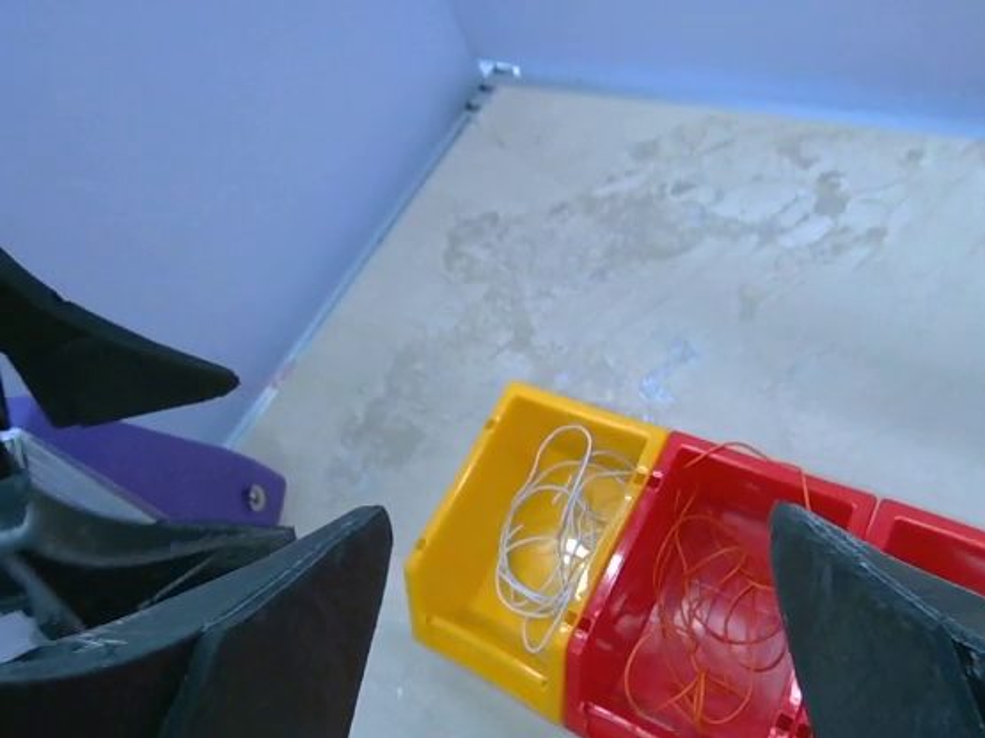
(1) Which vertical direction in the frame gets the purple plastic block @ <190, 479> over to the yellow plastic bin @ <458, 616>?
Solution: down
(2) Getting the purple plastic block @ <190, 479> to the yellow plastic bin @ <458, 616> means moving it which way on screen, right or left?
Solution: right
